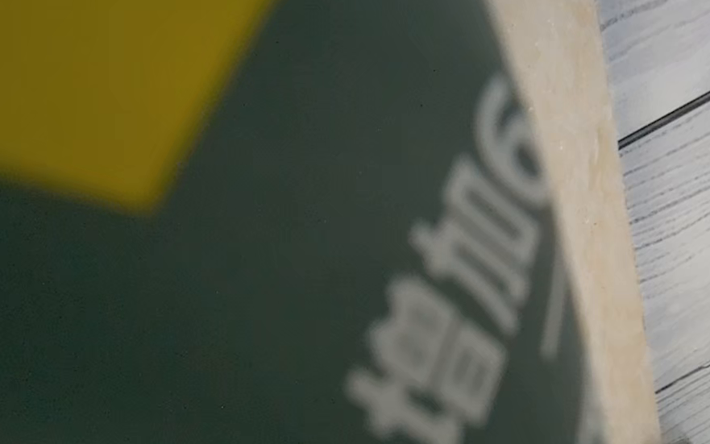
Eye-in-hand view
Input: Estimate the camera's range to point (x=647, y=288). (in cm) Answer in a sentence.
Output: The distance between the camera and point (x=647, y=288) comes out to 42.9 centimetres.
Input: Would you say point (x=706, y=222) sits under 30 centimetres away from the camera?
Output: No
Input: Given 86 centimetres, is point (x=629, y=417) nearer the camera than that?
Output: Yes
